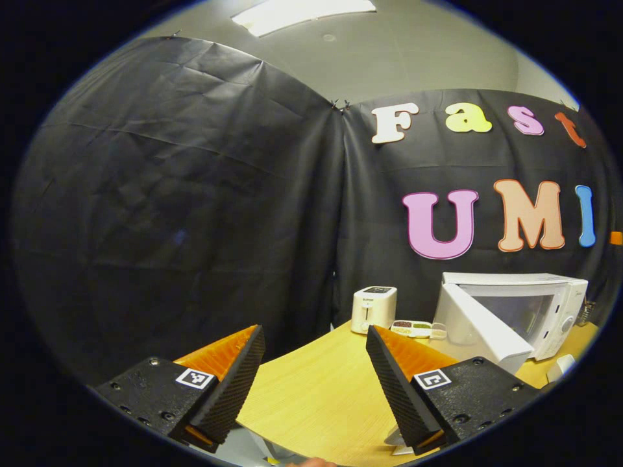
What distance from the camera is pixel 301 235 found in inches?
29.20

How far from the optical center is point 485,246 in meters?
0.54

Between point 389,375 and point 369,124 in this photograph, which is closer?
point 389,375

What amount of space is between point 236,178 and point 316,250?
0.42 m

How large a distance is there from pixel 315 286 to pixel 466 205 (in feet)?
2.23

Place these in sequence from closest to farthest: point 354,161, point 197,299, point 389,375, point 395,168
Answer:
1. point 389,375
2. point 197,299
3. point 395,168
4. point 354,161

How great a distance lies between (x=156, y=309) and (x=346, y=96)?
1.56 meters

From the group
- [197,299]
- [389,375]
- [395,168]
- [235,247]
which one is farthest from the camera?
[395,168]

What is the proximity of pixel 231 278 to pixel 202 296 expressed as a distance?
0.10m

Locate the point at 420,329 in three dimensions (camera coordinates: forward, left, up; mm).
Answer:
(558, -364, -366)

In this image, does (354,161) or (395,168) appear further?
(354,161)

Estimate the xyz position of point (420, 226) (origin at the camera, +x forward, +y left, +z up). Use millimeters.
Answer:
(728, -422, 35)

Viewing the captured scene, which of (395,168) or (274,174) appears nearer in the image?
(274,174)

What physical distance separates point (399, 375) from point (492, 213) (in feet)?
2.56

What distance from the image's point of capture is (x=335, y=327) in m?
0.84

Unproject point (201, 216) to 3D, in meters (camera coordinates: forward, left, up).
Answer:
(0.480, 0.283, 0.049)

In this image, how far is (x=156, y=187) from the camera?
390 mm

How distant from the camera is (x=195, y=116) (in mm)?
447

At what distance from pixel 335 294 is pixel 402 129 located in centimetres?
94.7

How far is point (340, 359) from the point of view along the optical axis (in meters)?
0.42

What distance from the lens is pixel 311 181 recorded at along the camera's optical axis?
0.80m

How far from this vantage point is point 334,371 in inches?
14.26

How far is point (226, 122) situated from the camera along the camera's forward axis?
1.722ft
